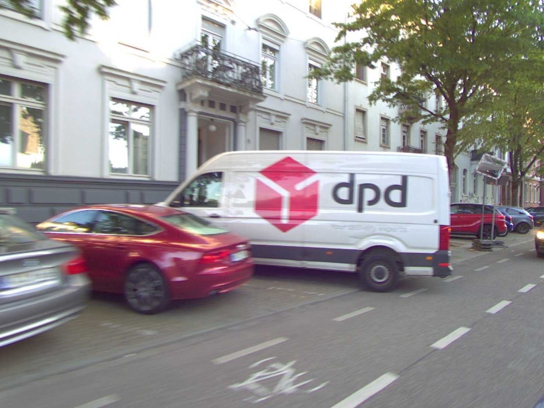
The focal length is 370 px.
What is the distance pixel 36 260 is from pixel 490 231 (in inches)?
666

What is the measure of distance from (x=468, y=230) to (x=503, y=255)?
469 cm

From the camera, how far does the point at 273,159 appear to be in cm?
734

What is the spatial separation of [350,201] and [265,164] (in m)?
1.83

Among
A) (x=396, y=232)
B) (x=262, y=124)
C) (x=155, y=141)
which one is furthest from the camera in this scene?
(x=262, y=124)

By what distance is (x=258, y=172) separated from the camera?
24.3ft

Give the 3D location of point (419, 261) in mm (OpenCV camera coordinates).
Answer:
(2649, 987, 6619)

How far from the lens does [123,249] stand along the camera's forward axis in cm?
514

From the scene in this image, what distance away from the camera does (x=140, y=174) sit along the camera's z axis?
36.3 feet

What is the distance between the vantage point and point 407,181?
6.74m

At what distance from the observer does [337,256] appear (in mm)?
6964

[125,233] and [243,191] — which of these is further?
[243,191]

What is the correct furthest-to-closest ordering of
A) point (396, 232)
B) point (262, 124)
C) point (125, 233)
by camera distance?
point (262, 124), point (396, 232), point (125, 233)

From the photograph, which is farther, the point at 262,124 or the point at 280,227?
the point at 262,124

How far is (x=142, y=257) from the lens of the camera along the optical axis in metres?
5.03

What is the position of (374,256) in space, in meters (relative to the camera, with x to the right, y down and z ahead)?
(1.89, 0.93, 6.79)

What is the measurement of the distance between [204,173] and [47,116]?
4.72 meters

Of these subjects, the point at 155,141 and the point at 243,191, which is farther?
the point at 155,141

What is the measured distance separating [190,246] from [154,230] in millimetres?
631

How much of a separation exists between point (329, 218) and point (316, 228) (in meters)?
0.30

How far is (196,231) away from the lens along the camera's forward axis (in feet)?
16.9

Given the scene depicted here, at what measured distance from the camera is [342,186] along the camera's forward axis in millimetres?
6999

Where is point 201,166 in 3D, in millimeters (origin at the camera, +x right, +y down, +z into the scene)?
(-1464, -758, 7662)
